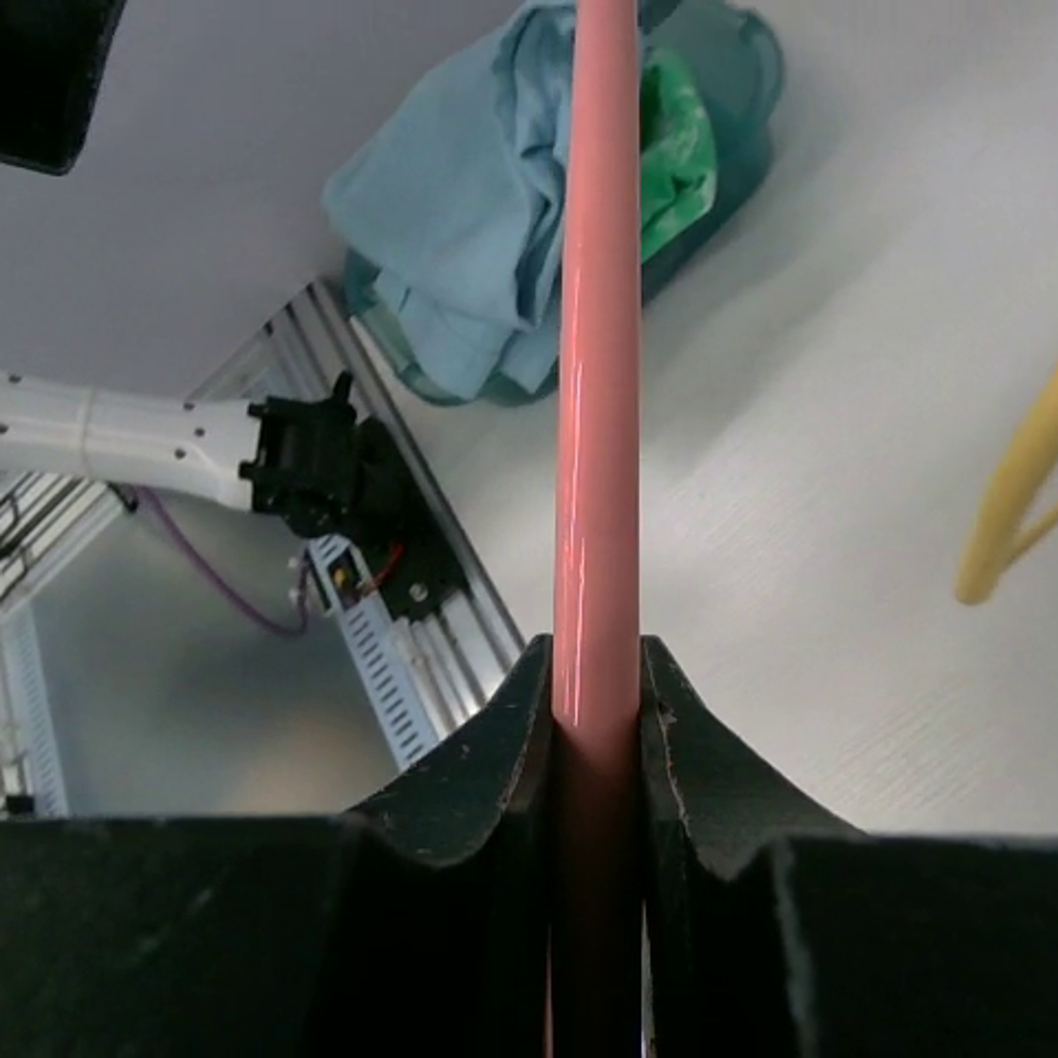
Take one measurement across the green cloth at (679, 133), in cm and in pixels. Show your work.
Physical span ≈ 10.5 cm
Edges: (679, 58), (679, 234)
Span in the image = 234 − 58 = 176 px
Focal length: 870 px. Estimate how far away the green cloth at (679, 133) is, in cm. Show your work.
Depth = focal length × physical span ÷ span in the image = 870 × 10.5 ÷ 176 = 51.9 cm
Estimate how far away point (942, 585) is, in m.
0.510
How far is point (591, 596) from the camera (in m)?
0.110
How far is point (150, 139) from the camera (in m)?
0.694
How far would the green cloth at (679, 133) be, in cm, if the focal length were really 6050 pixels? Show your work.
Depth = focal length × physical span ÷ span in the image = 6050 × 10.5 ÷ 176 = 360.9 cm
